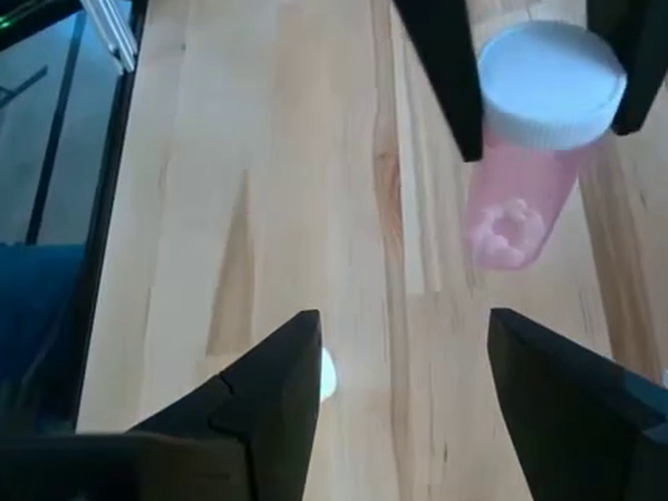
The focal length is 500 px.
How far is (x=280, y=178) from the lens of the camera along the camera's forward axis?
309 millimetres

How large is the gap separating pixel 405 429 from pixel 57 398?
231 millimetres

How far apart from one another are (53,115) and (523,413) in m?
2.367

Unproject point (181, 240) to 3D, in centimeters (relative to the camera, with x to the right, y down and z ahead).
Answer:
(-9.8, -0.7, 33.3)

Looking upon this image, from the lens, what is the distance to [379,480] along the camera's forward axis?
0.226 metres

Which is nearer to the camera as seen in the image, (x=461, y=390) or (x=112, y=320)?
(x=461, y=390)

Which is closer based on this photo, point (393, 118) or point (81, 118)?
point (393, 118)

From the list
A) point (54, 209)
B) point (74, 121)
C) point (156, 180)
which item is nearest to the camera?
point (156, 180)

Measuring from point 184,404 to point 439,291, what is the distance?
0.608 ft

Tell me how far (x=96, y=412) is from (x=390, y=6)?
31.2cm

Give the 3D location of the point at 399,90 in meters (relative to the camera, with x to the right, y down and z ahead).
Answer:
(0.038, -0.092, 0.286)

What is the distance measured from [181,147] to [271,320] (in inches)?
6.16

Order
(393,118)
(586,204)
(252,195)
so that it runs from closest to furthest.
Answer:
(586,204), (393,118), (252,195)

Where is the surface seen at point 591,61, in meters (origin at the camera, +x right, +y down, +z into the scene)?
(0.046, -0.034, 0.086)

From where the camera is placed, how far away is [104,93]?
1.945 meters

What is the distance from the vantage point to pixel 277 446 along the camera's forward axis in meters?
0.072

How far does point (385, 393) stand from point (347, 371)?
0.023 metres

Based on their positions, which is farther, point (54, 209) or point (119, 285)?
point (54, 209)

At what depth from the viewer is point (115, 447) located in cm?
3.7

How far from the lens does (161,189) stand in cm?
35.8

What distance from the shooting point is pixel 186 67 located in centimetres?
38.8

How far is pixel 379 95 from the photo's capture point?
0.958 ft

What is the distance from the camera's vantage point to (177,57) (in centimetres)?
39.8
